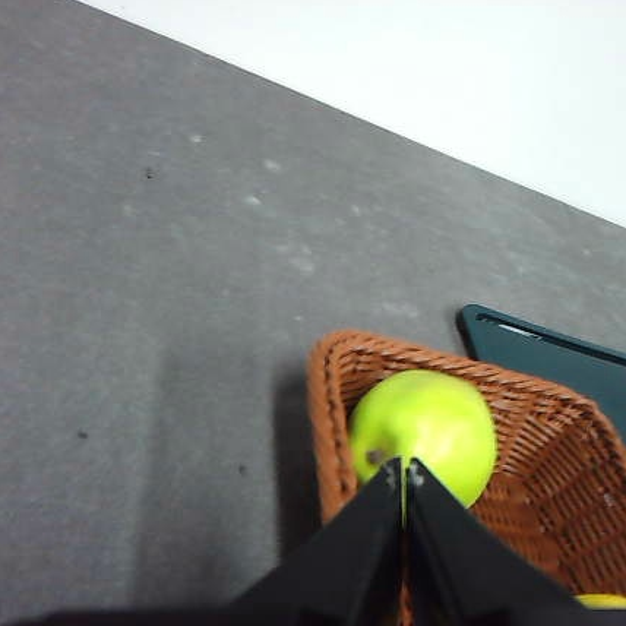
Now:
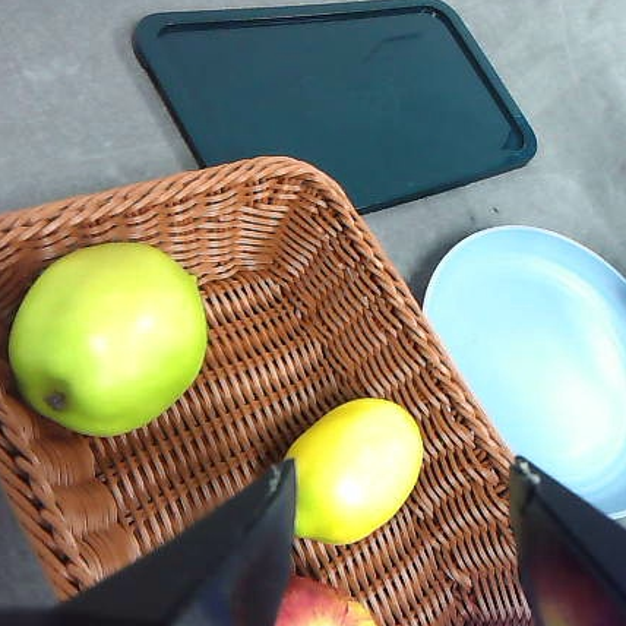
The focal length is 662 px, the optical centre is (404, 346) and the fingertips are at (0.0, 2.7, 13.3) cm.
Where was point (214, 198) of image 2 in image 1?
[511, 394]
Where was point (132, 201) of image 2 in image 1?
[458, 366]
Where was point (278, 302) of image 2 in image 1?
[527, 510]
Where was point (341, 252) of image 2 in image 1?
[604, 477]
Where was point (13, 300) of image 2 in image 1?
[355, 396]
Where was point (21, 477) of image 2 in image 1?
[340, 486]
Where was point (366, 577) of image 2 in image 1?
out of view
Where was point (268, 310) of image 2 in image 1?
[517, 512]
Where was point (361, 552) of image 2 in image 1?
out of view
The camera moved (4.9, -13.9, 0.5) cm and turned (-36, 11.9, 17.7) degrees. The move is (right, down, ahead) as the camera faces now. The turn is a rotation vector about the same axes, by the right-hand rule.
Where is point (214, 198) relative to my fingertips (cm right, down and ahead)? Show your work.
Match in image 1: (511, 394)
Lens distortion: small
With the camera's turn undone = (511, 394) rotated by (36, -11.9, -17.7) degrees = (314, -77)
Shift in y = -77 − 198 = -275 px
Pixels from centre = -77 − 346 = -423 px
Depth = (focal length × move down − pixels from centre × move ahead) ÷ shift = (662 × (-13.9) − (-423) × 0.5) ÷ (-275) = (-9201.8 − (-211.5)) ÷ (-275) = -8990.3 ÷ (-275) = 32.7 cm
Right of the camera = (x − centre x) × depth ÷ focal length = (214 − 404) × 32.7 ÷ 662 = -9.4 cm
Down from the camera = (y − centre y) × depth ÷ focal length = (198 − 346) × 32.7 ÷ 662 = -7.3 cm
From the fingertips = (right, down, depth) − fingertips = (-9.4, -7.3, 32.7) − (0.0, 2.7, 13.3) = (-9.4, -10.0, 19.4) cm
Is that point where the fingertips would close? no
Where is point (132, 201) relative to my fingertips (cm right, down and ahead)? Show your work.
Match in image 1: (458, 366)
Lens distortion: small
With the camera's turn undone = (458, 366) rotated by (36, -11.9, -17.7) degrees = (242, -98)
Shift in y = -98 − 201 = -299 px
Pixels from centre = -98 − 346 = -444 px
Depth = (focal length × move down − pixels from centre × move ahead) ÷ shift = (662 × (-13.9) − (-444) × 0.5) ÷ (-299) = (-9201.8 − (-222)) ÷ (-299) = -8979.8 ÷ (-299) = 30.0 cm
Right of the camera = (x − centre x) × depth ÷ focal length = (132 − 404) × 30.0 ÷ 662 = -12.3 cm
Down from the camera = (y − centre y) × depth ÷ focal length = (201 − 346) × 30.0 ÷ 662 = -6.6 cm
From the fingertips = (right, down, depth) − fingertips = (-12.3, -6.6, 30.0) − (0.0, 2.7, 13.3) = (-12.3, -9.3, 16.7) cm
Is that point where the fingertips would close? no
